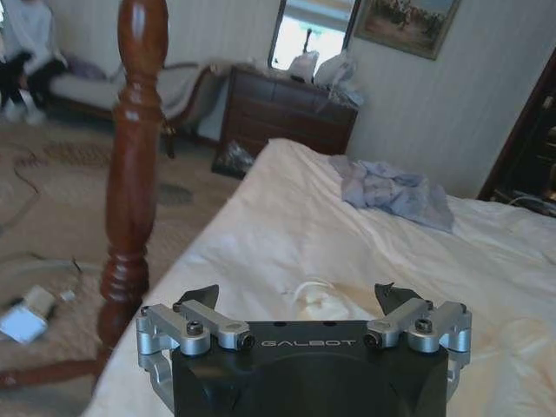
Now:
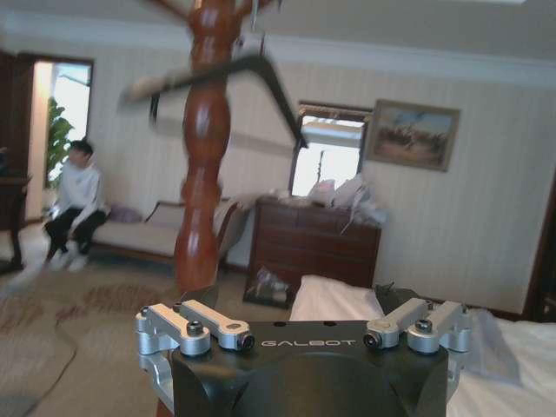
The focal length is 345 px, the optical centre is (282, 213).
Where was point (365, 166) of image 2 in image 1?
[352, 43]
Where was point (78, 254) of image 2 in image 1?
[35, 108]
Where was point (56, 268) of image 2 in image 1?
[12, 120]
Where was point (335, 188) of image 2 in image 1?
[317, 63]
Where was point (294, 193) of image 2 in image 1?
[273, 64]
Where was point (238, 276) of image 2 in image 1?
[208, 149]
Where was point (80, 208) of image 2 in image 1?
[31, 52]
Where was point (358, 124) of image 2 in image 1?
out of view
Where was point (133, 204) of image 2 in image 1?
[95, 59]
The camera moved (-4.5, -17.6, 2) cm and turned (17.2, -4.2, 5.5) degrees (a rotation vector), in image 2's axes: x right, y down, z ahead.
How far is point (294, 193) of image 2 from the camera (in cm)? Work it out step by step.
Match in image 1: (273, 64)
Lens distortion: small
Corrected for the turn = (273, 64) rotated by (-17.2, 4.2, -5.5) degrees = (290, 176)
Disparity in y = 176 - 193 = -17 px
Pixels from centre = 176 - 213 = -37 px
Depth = (focal length * move down - pixels from centre * move ahead) / disparity = (345 * (-17.6) - (-37) * 2) / (-17) = (-6072 - (-74)) / (-17) = -5998 / (-17) = 352.8 cm
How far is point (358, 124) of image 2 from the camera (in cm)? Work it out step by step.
Match in image 1: out of view, so can't triangulate
Depth ≈ 344.0 cm
